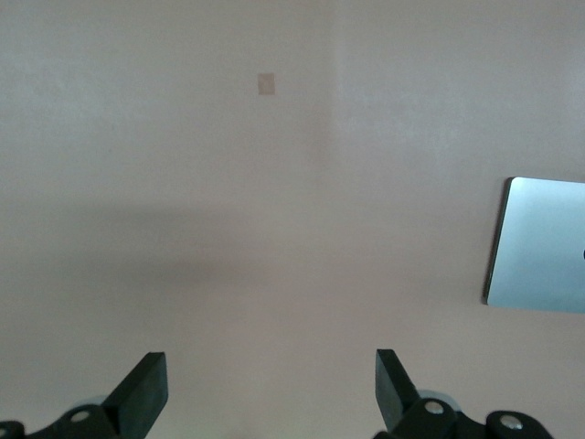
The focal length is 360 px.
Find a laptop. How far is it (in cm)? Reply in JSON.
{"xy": [537, 265], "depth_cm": 56.5}
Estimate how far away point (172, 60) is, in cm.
50.4
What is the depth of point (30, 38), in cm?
49.5
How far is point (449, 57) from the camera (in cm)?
50.9
